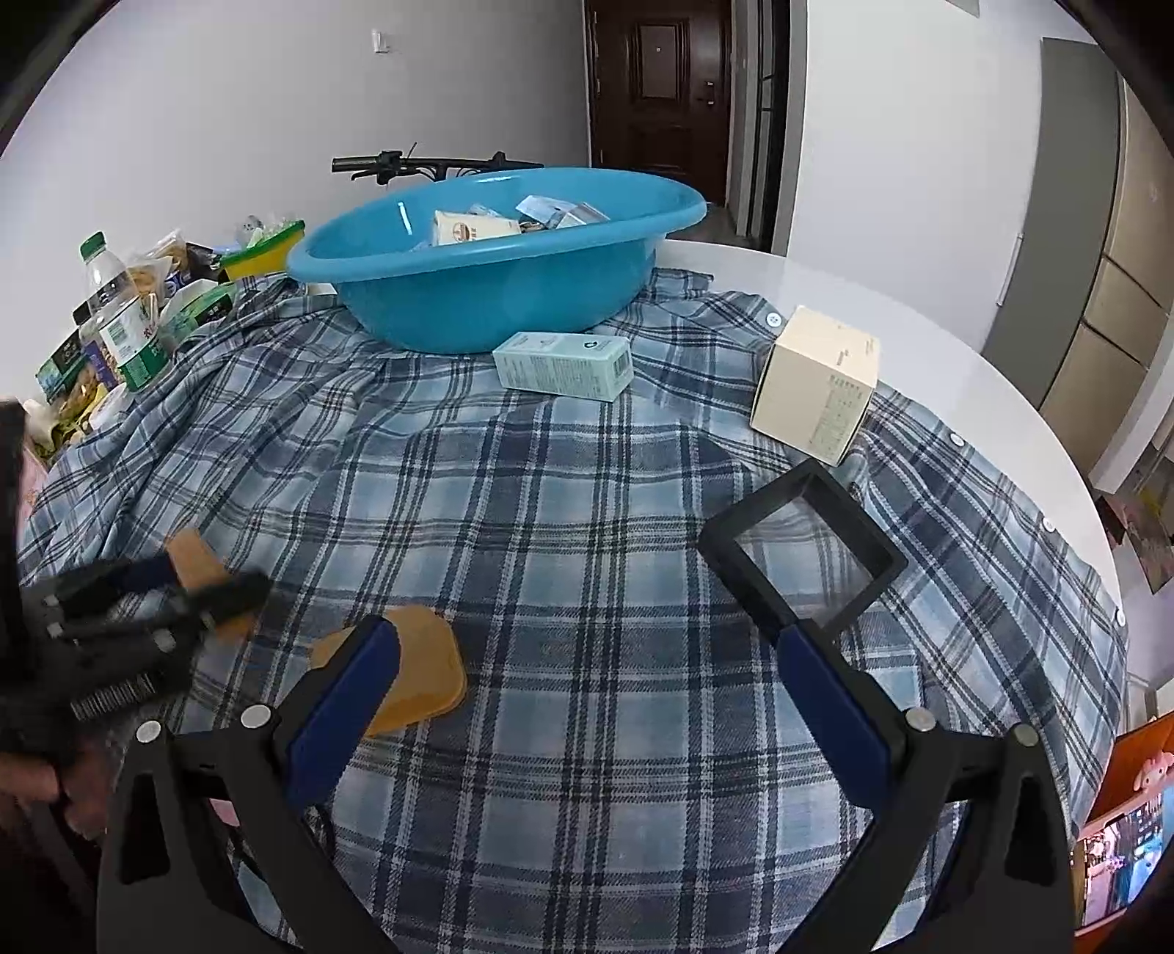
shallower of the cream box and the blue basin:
The cream box
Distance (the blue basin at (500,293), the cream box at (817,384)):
7 inches
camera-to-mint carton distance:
9 inches
